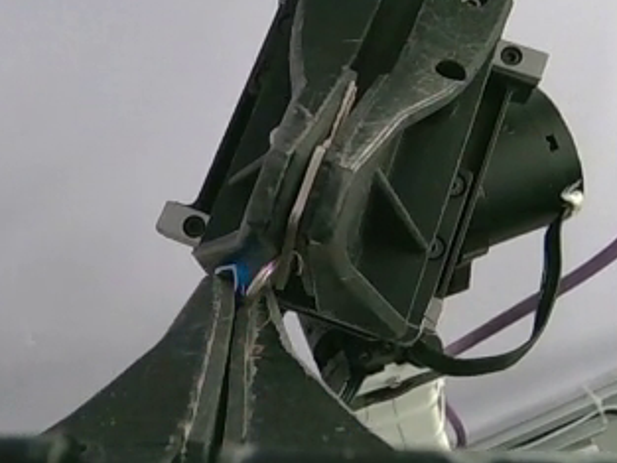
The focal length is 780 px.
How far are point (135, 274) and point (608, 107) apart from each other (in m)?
0.49

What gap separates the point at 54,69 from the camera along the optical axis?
70.7cm

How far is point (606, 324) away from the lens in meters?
0.82

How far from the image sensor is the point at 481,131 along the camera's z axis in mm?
229

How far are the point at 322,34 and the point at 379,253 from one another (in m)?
0.06

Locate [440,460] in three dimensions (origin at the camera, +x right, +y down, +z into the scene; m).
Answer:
(0.006, 0.010, 0.034)

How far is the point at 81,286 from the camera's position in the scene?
2.502 ft

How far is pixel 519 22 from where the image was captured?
0.74m

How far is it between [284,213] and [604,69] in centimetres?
70.5

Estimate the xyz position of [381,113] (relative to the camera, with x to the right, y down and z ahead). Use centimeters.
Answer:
(1.5, -2.5, 16.2)

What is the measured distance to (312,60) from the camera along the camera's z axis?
0.582 feet

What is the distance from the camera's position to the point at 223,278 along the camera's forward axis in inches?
5.75

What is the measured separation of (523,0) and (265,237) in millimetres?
678

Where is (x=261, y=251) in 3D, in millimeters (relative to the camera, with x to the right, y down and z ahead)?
(-8, 3, 134)

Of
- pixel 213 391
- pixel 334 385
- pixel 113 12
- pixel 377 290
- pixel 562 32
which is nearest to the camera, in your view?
pixel 213 391

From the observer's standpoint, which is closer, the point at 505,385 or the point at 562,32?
the point at 562,32

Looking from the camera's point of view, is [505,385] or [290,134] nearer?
[290,134]

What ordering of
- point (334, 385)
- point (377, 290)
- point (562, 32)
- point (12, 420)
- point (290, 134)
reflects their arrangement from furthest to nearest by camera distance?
point (12, 420) > point (562, 32) > point (334, 385) > point (377, 290) > point (290, 134)

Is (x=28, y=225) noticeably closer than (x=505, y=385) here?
Yes

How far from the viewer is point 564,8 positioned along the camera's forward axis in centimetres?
74.0

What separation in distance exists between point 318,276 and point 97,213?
633 millimetres

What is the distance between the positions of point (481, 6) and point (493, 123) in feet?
0.12

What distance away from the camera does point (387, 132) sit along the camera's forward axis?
0.508 feet
